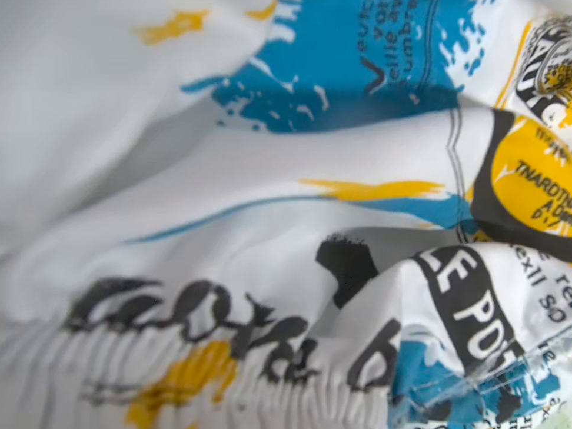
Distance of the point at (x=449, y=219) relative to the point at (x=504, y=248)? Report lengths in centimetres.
Looks like 1.8 centimetres.
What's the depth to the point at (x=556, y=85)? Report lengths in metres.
Its depth is about 0.142 metres.
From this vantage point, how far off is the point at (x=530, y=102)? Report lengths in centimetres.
The point at (x=530, y=102) sits about 13.8 centimetres away.
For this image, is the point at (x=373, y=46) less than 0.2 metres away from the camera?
yes
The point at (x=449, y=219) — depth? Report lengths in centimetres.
Around 11.2 centimetres.
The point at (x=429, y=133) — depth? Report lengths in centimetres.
Estimated at 10.5 centimetres.
